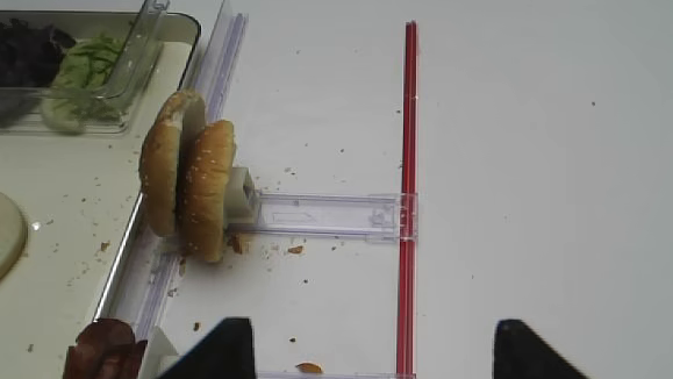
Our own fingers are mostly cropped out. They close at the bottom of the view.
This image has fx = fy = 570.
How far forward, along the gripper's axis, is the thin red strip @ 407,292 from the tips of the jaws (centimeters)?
Around 22.9 cm.
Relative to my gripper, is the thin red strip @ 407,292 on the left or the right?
Right.
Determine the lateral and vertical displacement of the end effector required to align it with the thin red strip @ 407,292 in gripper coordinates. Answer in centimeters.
Right by 2.3 cm; down by 11.8 cm.
